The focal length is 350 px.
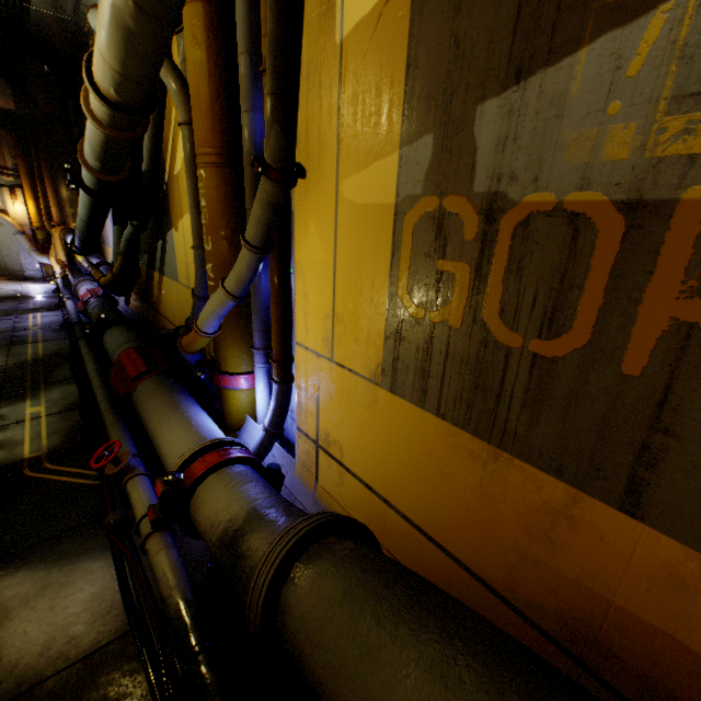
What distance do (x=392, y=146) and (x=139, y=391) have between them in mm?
5023

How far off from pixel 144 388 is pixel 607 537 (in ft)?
18.7

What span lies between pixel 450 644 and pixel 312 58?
12.5 feet

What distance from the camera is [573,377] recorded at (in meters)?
1.75

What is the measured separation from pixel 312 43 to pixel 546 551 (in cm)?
390

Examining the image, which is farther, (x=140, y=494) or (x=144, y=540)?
(x=140, y=494)

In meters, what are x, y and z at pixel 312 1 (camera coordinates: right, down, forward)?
(-0.29, -2.64, 2.65)

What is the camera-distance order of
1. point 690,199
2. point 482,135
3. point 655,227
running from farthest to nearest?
point 482,135 → point 655,227 → point 690,199

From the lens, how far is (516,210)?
5.93 ft

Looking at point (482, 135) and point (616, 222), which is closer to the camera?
point (616, 222)

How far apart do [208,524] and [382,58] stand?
3.80 m

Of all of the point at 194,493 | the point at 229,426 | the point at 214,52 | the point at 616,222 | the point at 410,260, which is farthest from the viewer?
the point at 229,426

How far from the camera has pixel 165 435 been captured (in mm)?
4293

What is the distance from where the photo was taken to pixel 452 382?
2.31 meters

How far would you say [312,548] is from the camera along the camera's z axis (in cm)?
220

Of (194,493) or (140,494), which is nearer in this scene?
(194,493)

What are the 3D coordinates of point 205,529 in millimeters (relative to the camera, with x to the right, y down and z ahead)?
(-1289, 1591, 3113)

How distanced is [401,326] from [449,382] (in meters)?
0.54

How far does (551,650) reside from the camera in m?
2.12

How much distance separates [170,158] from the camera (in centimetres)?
588

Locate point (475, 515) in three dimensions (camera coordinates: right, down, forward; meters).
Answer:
(0.85, 1.12, 2.37)

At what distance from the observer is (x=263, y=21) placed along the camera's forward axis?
3230 millimetres

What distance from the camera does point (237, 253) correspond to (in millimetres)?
4543
